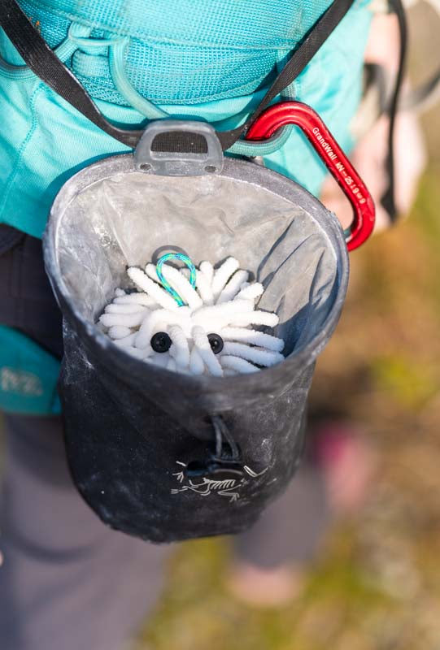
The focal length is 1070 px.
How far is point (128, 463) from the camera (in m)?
0.523
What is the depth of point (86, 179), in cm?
50.7
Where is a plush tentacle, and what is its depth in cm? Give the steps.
Location: (252, 338)
Opposite edges: (220, 331), (283, 344)
Size in the image = sqrt((283 - 220)^2 + (344 - 331)^2) = 64 px
Real size: about 3.2 cm
Distance from the camera = focal length * real size / size in the image = 1070 * 3.2 / 64 = 53.5 cm
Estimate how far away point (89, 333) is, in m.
0.463
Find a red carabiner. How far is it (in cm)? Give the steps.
Location: (327, 157)
Opposite edges: (276, 105), (372, 228)
Size in the image = sqrt((372 - 276)^2 + (228 - 105)^2) = 156 px
Real size: about 7.9 cm
Distance from the camera = focal length * real size / size in the image = 1070 * 7.9 / 156 = 54.2 cm
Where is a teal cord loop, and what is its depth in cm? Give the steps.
Location: (166, 283)
Opposite edges: (173, 253), (179, 306)
Size in the image = sqrt((179 - 173)^2 + (306 - 253)^2) = 53 px
Real size: about 2.8 cm
Distance from the camera = focal length * real size / size in the image = 1070 * 2.8 / 53 = 56.5 cm
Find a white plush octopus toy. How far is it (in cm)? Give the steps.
Location: (193, 318)
Opposite edges: (107, 305), (283, 341)
Size in the image = sqrt((283 - 107)^2 + (341 - 305)^2) = 180 px
Real size: about 9.1 cm
Distance from the camera = focal length * real size / size in the image = 1070 * 9.1 / 180 = 54.1 cm
